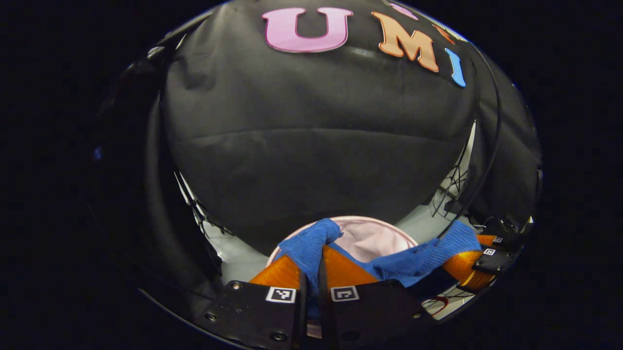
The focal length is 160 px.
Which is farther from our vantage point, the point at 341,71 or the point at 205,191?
the point at 205,191

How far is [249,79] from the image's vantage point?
328 millimetres

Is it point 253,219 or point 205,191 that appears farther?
point 253,219

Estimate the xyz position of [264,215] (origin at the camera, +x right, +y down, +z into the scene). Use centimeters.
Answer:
(-19.1, 17.2, 57.7)

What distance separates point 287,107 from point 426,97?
20.20 inches

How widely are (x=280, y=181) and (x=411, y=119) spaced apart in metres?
0.523

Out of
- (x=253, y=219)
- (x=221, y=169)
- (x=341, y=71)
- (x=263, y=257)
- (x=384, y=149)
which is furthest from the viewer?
(x=263, y=257)

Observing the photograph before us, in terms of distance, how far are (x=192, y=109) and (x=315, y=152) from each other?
1.381 ft

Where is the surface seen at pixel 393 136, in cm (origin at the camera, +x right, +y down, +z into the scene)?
(28.0, -15.6, 46.3)

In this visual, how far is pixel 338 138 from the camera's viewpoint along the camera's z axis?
1.479 ft

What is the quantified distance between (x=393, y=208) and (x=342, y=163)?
0.430 meters

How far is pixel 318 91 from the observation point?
37.4 centimetres

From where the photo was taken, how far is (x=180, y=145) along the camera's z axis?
35.0cm

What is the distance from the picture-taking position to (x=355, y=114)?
418 millimetres

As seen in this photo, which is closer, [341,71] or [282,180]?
[341,71]

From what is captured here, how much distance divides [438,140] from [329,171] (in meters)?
0.500

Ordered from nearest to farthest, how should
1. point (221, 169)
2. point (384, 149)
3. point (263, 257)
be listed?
1. point (221, 169)
2. point (384, 149)
3. point (263, 257)

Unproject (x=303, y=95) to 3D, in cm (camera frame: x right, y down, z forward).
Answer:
(-2.4, -25.7, 37.7)

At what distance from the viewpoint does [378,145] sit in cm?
47.5

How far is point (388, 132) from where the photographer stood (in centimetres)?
45.5

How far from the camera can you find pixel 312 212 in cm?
60.9

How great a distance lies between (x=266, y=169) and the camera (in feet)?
1.544

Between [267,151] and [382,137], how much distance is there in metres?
0.371
